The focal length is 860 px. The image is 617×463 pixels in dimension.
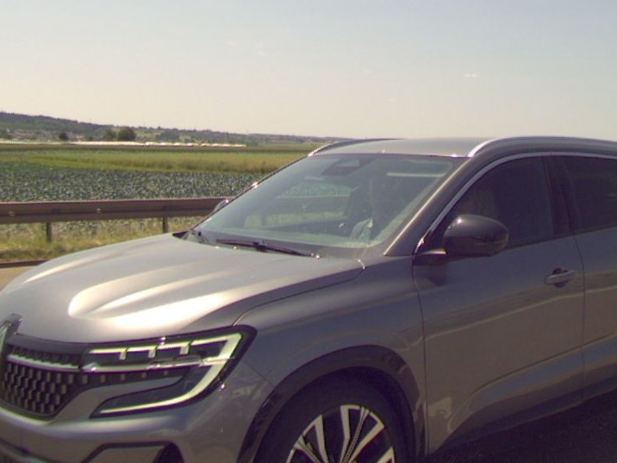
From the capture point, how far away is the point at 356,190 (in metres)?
5.00

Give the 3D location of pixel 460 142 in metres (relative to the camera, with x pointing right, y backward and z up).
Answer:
(0.87, -4.80, 0.49)

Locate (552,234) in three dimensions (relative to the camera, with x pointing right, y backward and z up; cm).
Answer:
(130, -450, -1)

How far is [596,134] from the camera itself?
179 inches

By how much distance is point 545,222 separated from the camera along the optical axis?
4.56 metres

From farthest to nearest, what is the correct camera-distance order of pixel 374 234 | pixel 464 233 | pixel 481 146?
pixel 481 146
pixel 374 234
pixel 464 233

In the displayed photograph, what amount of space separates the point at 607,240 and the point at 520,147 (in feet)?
2.02

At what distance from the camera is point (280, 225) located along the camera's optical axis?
4863 mm

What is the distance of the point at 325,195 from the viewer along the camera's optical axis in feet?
16.3

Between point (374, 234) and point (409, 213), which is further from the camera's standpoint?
point (409, 213)

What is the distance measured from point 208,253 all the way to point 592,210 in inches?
77.7

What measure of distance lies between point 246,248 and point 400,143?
150 centimetres

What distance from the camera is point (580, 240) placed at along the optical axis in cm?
411

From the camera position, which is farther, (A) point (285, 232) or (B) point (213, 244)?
(A) point (285, 232)

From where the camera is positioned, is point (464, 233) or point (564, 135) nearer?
point (464, 233)

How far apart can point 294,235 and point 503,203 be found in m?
1.08

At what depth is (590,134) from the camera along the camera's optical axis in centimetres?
449

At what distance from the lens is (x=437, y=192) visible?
5.24 m

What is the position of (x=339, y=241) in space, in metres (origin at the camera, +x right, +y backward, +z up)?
(0.15, -4.03, -0.04)

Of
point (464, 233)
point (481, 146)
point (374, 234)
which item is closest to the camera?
point (464, 233)

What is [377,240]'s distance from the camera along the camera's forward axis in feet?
13.2

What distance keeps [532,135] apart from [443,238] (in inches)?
60.9

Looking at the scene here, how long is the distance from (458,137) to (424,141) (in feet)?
1.00
